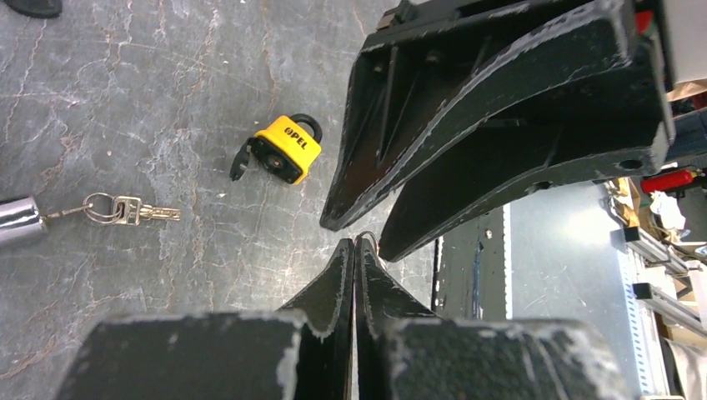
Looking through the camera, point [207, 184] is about 26.6 centimeters away.
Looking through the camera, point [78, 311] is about 20.3 centimeters away.
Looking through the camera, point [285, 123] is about 29.2 centimeters away.
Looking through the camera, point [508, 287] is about 44.0 centimeters away.
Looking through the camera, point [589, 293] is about 55.6 centimeters away.
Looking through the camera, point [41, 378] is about 18.8 centimeters away.
